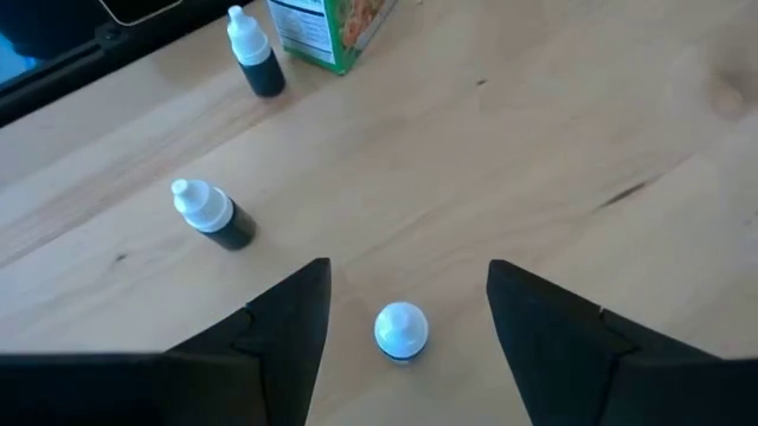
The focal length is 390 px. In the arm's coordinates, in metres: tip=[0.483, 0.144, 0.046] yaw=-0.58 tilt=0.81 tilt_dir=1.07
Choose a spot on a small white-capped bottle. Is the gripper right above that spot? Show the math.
Small white-capped bottle: at (400, 331)
Where the gripper would land: (413, 306)
Offset right in the picture: about -0.006 m
Offset up in the picture: about -0.010 m
Picture right, in the arm's axes = (cos(yaw), sin(yaw)) = (cos(-0.58), sin(-0.58)) = (0.836, -0.548)
Picture up, in the arm's axes = (-sin(yaw), cos(yaw)) = (0.548, 0.836)
Move = offset right * picture right + offset up * picture up = -0.006 * (0.836, -0.548) + (-0.010) * (0.548, 0.836) = (-0.010, -0.005) m
Goal = tip + move = (0.483, 0.144) + (-0.010, -0.005) = (0.473, 0.139) m
Length of the move = sqrt((-0.010)^2 + (-0.005)^2) = 0.011 m
Lined up (within 0.02 m)? 0.011 < 0.02, so yes
